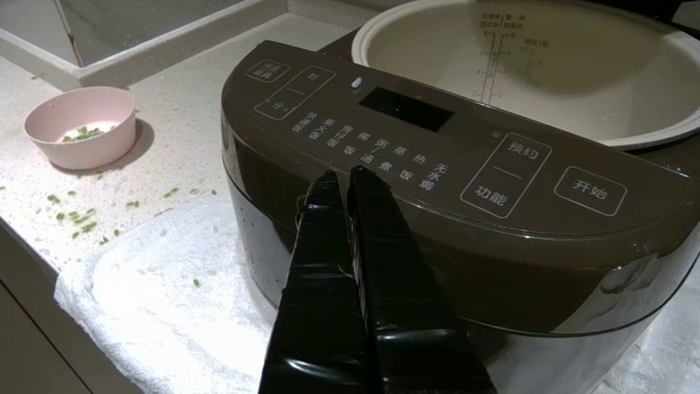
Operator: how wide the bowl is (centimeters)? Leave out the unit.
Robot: 12
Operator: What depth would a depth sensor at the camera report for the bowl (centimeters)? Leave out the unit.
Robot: 47
